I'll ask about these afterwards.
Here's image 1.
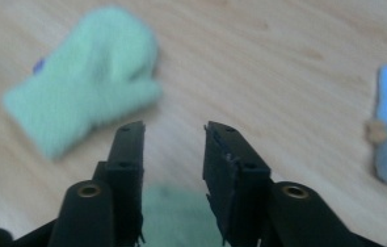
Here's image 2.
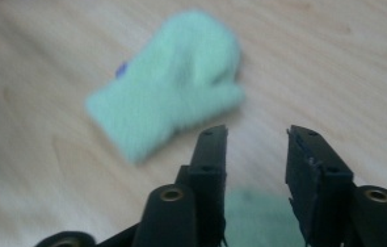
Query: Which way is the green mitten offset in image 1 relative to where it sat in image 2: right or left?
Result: left
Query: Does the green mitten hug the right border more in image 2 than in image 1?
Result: yes
